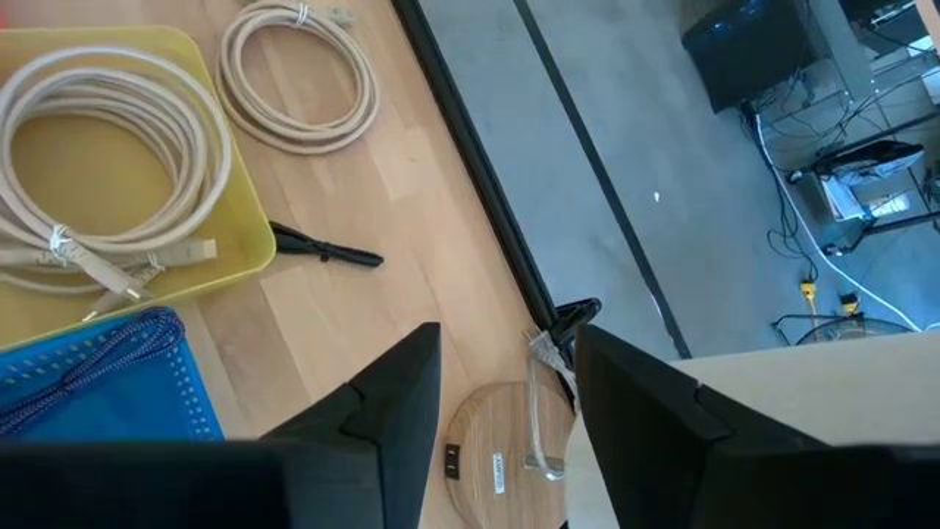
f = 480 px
**I'm teleoperating. How do I nudge the gripper in its own frame to get to the blue basket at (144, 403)? Reply in plain English.**
23 cm left, 15 cm down and 17 cm forward to get there.

**How much space is there between your fingertips and the shallow yellow plastic tray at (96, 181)? Reply in plain English.**
It's 37 cm.

